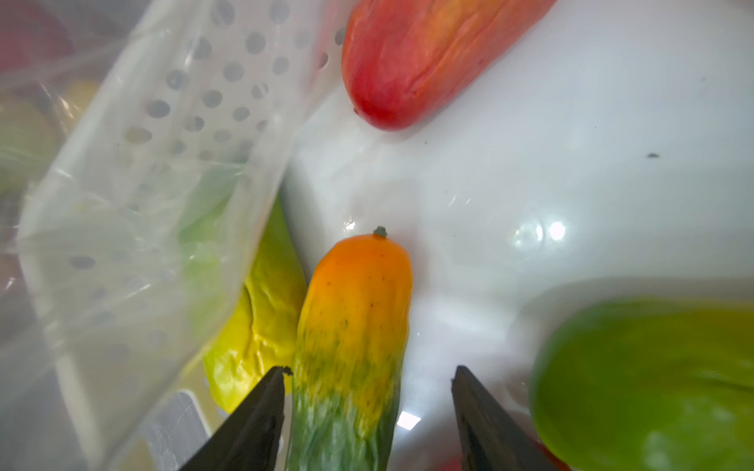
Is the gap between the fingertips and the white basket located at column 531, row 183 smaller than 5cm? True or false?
false
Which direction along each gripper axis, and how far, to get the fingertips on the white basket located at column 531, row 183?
7.0cm right, 5.3cm up, 5.0cm forward
